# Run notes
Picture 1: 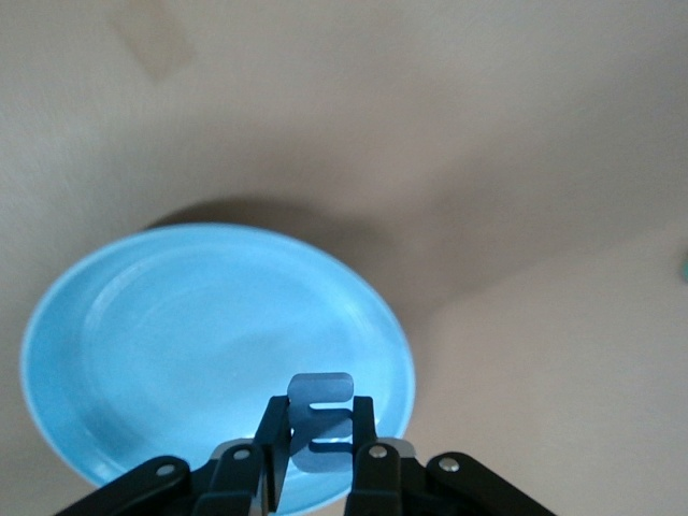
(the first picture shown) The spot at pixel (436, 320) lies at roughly 0.234 meters from the camera.
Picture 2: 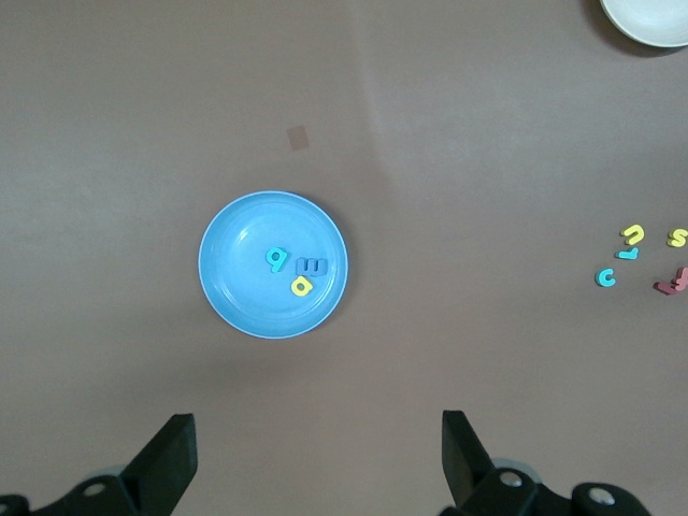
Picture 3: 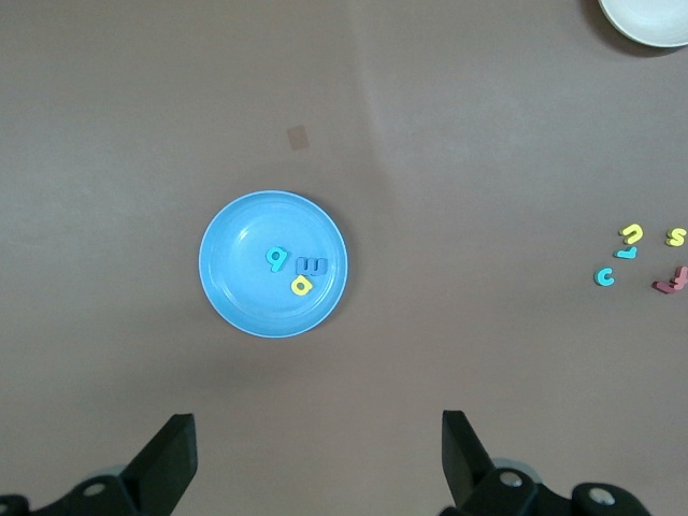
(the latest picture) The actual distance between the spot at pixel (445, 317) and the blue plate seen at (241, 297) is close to 0.287 meters.
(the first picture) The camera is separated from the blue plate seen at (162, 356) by 0.226 meters.
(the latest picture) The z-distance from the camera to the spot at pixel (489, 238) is 0.572 meters.
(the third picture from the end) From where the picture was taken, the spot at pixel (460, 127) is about 0.191 meters away.
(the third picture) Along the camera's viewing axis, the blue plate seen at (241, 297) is 0.576 meters out.
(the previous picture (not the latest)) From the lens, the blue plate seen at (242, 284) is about 0.574 meters away.
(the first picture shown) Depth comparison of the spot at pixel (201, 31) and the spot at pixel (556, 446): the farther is the spot at pixel (556, 446).
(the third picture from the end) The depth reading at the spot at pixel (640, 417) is 0.278 meters.
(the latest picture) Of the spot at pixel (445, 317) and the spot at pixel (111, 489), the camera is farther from the spot at pixel (445, 317).
